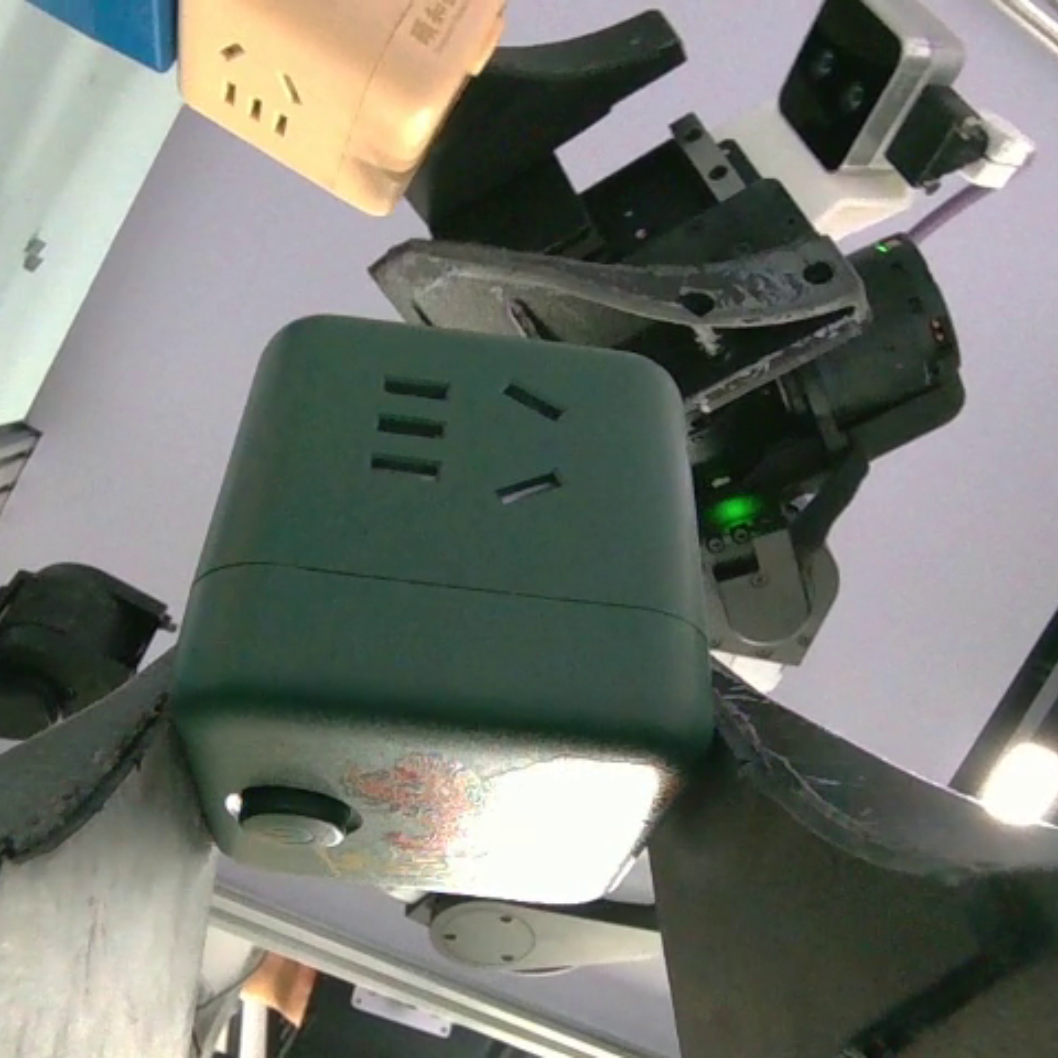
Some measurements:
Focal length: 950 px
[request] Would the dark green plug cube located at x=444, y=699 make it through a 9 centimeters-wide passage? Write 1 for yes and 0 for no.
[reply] 1
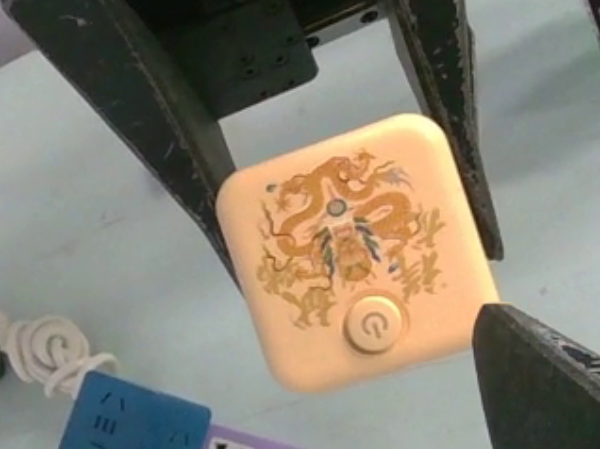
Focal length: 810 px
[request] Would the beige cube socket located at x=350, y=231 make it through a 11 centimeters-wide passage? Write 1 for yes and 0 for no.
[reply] 1
